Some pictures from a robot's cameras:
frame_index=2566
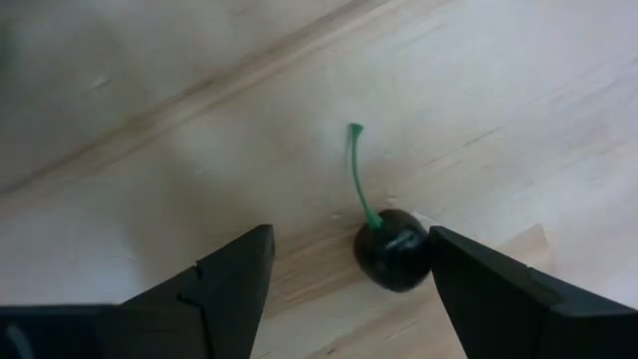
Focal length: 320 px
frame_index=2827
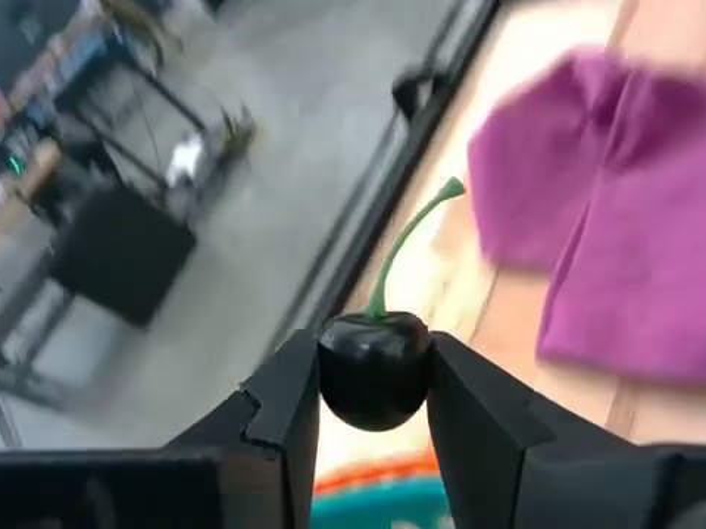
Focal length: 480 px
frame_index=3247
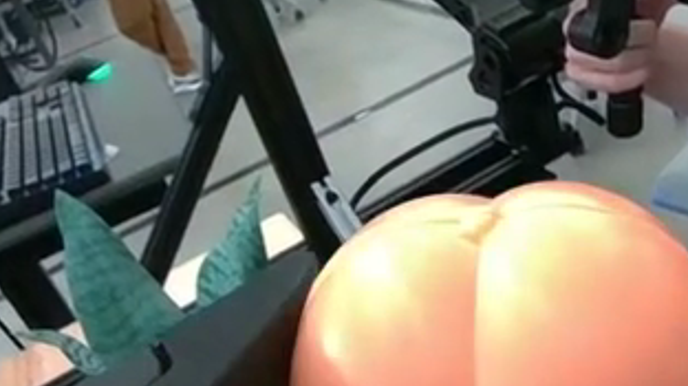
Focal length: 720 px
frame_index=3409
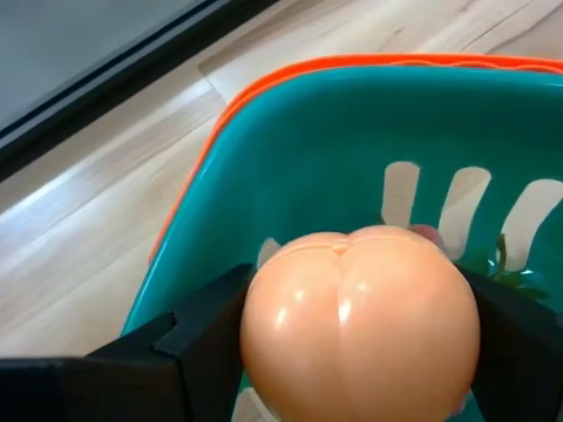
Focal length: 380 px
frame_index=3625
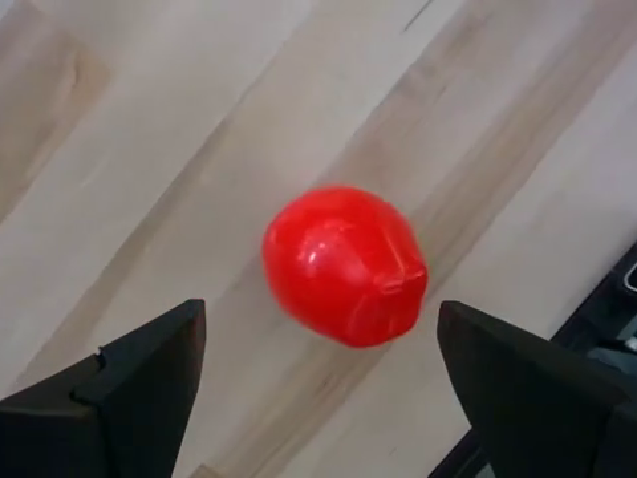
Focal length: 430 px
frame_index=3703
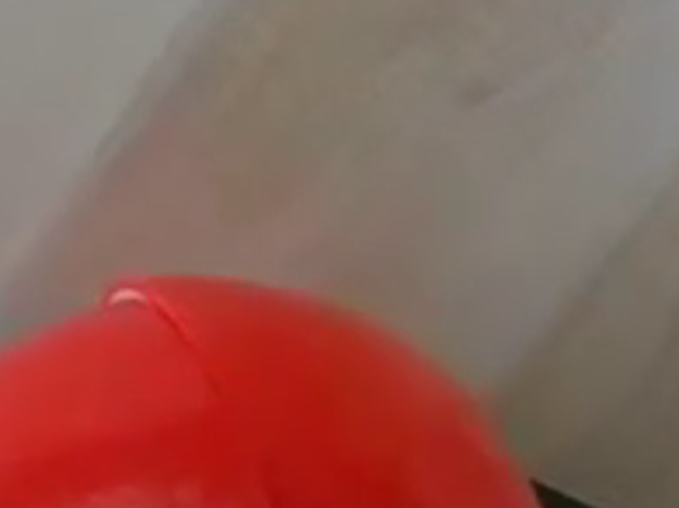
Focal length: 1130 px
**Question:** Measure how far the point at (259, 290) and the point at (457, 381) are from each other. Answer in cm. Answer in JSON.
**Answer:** {"value_cm": 3.4}

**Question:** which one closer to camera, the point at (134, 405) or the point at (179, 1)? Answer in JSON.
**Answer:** {"value": "point at (134, 405)"}

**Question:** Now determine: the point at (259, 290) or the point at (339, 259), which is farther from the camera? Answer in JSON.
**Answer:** {"value": "point at (339, 259)"}

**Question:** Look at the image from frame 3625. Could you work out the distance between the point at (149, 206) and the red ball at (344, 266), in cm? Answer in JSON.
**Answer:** {"value_cm": 9.3}

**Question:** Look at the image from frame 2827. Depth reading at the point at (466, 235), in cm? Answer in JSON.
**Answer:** {"value_cm": 39.3}

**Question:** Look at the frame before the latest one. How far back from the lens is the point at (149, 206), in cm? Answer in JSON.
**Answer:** {"value_cm": 17.9}

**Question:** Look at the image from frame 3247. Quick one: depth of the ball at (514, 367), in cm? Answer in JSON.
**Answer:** {"value_cm": 7.1}

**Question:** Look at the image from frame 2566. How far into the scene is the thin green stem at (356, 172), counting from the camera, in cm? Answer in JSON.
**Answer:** {"value_cm": 11.2}

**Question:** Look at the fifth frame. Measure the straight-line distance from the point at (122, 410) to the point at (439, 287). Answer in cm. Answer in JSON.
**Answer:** {"value_cm": 17.8}

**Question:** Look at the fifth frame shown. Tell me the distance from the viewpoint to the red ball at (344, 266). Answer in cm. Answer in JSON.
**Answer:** {"value_cm": 14.0}

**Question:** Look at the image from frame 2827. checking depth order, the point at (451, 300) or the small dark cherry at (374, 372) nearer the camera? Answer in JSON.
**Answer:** {"value": "small dark cherry at (374, 372)"}

